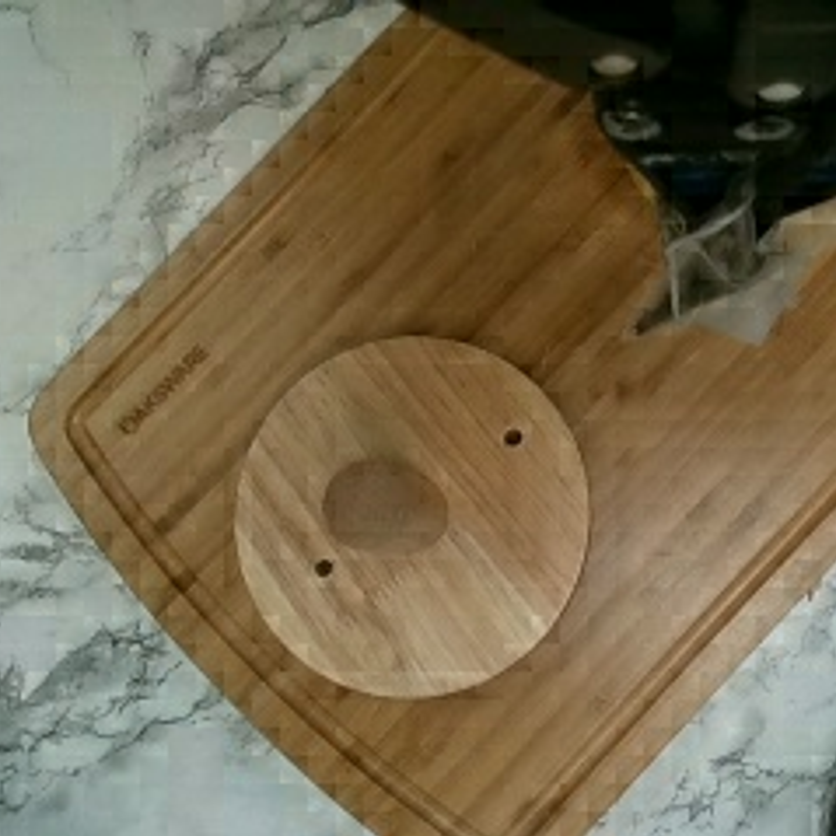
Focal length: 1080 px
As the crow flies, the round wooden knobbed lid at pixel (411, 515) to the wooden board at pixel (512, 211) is fifteen centimetres.
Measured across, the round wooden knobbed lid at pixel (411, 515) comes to fourteen centimetres.
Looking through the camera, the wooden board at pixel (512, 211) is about forty-six centimetres away.
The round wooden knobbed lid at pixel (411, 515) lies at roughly thirty-seven centimetres from the camera.
